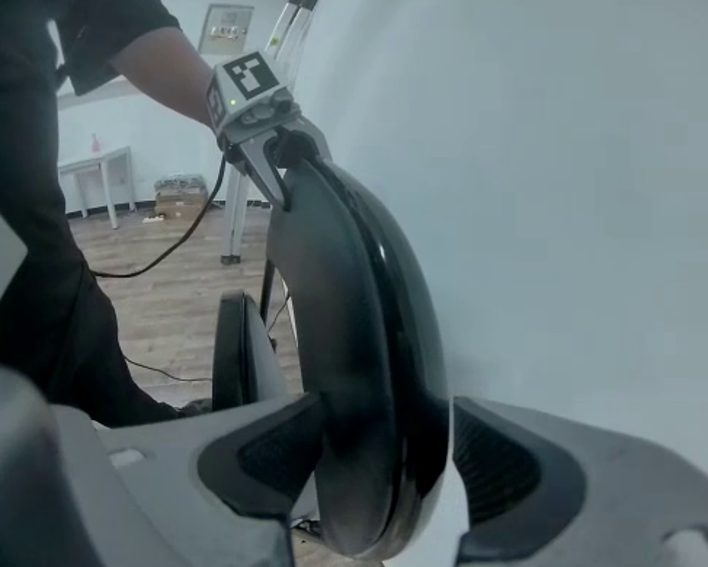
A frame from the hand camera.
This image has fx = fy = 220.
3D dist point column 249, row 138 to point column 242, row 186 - 1.51 meters
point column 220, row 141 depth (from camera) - 0.24 meters
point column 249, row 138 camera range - 0.23 meters
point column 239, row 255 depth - 1.76 meters
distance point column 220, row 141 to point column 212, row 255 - 1.93 meters
